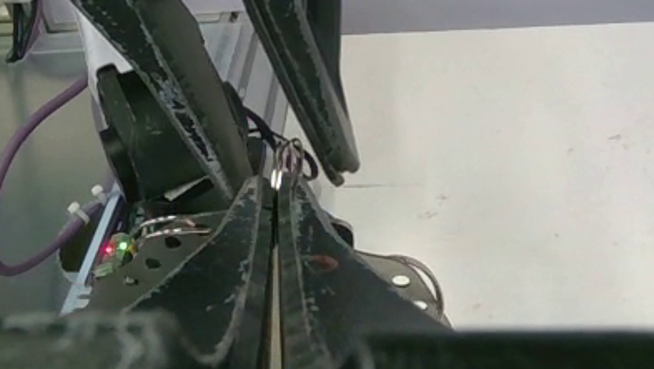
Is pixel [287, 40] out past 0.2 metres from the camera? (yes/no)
No
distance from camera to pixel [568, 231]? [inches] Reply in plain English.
Looking through the camera, pixel [568, 231] is about 19.1 inches away.
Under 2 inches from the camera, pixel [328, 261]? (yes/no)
No
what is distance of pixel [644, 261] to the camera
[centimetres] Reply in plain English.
Looking through the camera, pixel [644, 261] is about 46.2 centimetres away.
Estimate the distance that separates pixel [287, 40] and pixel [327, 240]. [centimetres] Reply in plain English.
A straight line from pixel [287, 40] to pixel [327, 240] would be 6.0 centimetres long.
